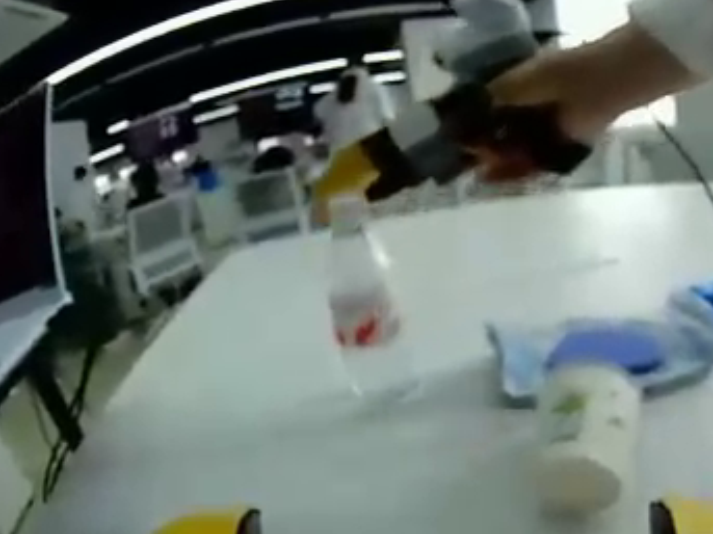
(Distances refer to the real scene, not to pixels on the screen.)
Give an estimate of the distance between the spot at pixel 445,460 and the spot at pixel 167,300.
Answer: Looks like 317.3 centimeters.
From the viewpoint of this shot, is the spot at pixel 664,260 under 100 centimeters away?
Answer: Yes.
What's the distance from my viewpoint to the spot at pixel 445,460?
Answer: That's 29.1 centimeters.
